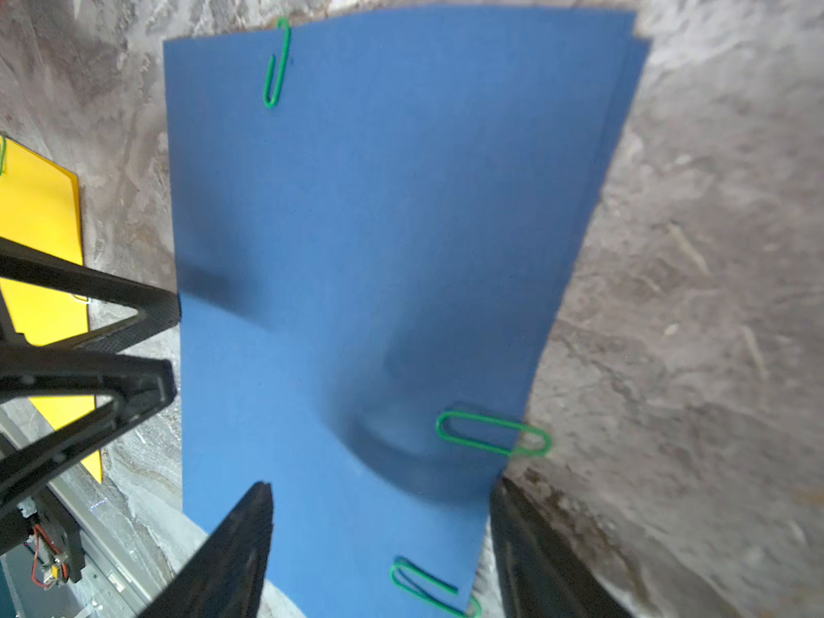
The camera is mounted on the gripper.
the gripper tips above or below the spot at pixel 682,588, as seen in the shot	above
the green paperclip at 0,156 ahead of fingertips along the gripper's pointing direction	17.7 cm
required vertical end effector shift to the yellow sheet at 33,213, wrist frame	up 3.8 cm
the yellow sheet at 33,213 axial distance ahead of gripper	15.5 cm
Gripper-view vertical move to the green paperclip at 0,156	up
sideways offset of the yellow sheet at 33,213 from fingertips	left 22.5 cm
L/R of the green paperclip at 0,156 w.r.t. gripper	left
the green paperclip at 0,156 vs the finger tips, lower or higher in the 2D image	higher
